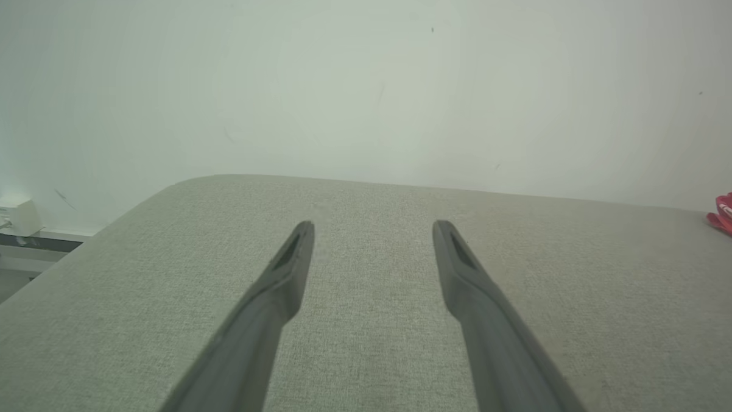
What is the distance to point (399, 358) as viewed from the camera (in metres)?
0.209

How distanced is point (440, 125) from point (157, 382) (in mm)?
598

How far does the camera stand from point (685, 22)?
52.2 cm

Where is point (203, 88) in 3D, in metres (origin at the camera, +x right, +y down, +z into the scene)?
(-0.329, -0.239, 0.607)

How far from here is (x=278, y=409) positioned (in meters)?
0.177

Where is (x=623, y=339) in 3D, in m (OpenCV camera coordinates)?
(0.216, 0.111, 0.228)

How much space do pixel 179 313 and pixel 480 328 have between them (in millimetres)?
250

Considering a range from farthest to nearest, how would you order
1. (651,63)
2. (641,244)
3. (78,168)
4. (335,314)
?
(78,168) > (651,63) > (641,244) > (335,314)

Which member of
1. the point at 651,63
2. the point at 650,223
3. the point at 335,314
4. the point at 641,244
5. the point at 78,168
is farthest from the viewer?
the point at 78,168

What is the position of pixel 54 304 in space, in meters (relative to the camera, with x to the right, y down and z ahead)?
(-0.270, 0.085, 0.240)

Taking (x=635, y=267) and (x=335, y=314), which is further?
(x=635, y=267)

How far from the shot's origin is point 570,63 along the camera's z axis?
1.848 feet

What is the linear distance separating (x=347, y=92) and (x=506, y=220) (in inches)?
15.59

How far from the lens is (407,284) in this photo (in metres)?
0.269

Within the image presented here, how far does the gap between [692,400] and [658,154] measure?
2.135 ft

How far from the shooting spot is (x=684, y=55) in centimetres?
54.4

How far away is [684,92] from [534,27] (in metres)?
0.355

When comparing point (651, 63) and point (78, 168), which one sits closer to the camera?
point (651, 63)

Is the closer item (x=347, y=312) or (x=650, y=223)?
(x=347, y=312)

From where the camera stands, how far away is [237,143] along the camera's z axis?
65.0 cm

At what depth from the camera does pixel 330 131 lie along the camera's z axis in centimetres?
63.4

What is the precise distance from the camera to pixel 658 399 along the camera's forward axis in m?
0.187

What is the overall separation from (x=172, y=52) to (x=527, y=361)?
29.39 inches
